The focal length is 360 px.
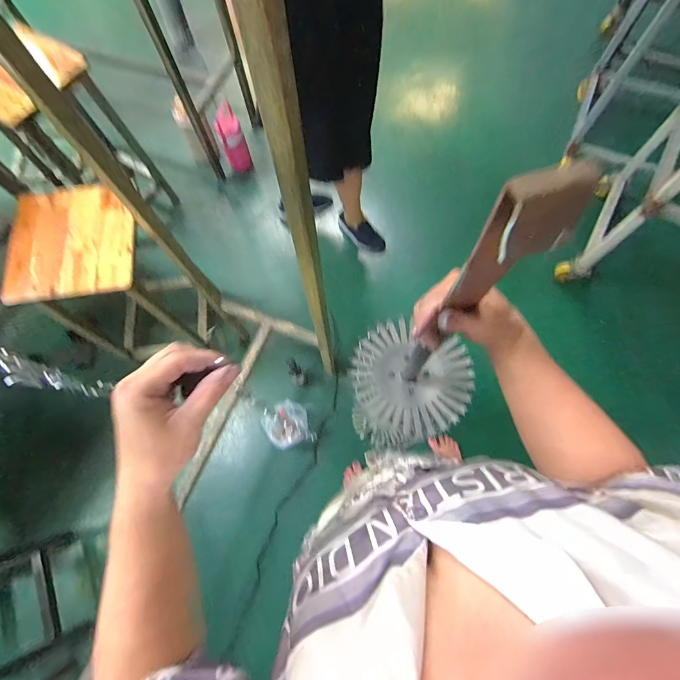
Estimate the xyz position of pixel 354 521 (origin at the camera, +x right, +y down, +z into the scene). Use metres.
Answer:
(0.013, 0.164, 0.322)

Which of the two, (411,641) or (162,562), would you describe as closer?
(411,641)

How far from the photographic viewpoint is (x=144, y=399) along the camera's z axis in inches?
9.88

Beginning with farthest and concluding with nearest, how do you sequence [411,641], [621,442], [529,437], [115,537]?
[529,437] → [621,442] → [115,537] → [411,641]

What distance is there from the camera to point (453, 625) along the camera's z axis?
21.7 cm

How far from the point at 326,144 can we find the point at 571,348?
135.8 centimetres

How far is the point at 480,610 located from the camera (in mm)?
218

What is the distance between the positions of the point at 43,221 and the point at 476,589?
3.768ft

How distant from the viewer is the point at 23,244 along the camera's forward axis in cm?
85.6

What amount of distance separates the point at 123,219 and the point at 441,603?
985 mm

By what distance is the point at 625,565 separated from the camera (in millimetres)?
206

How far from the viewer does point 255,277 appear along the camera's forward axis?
1783mm

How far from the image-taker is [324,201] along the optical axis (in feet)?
5.228

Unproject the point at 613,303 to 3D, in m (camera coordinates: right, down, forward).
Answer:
(1.121, -0.151, 1.462)

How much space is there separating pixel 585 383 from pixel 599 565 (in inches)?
65.77

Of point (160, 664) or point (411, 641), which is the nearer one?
point (411, 641)

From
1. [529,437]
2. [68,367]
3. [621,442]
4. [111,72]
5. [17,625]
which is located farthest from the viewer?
[111,72]

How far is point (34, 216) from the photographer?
890mm

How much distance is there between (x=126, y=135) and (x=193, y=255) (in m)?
0.517

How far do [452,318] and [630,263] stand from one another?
145.8cm

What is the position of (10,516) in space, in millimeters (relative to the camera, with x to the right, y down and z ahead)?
(-1103, 589, 1195)

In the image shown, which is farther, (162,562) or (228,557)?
(228,557)

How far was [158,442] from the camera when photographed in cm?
25.8
